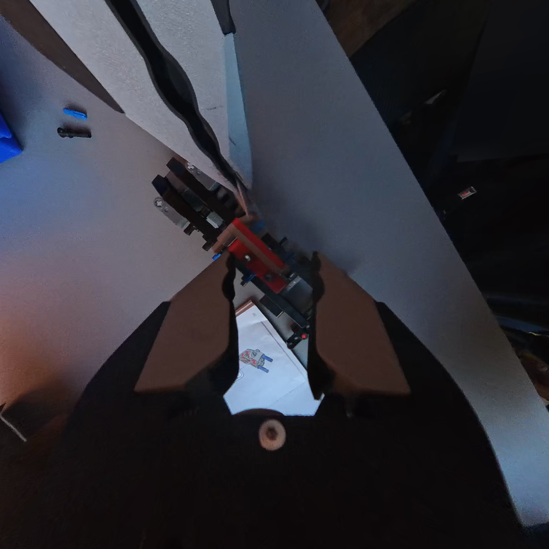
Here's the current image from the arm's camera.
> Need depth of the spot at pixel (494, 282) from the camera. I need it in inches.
11.4
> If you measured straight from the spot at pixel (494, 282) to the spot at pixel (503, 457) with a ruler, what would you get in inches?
7.7
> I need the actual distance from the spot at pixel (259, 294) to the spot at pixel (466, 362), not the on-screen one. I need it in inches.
8.7
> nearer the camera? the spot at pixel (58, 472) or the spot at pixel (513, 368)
spot at pixel (58, 472)
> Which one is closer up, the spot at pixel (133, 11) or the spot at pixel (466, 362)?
spot at pixel (133, 11)
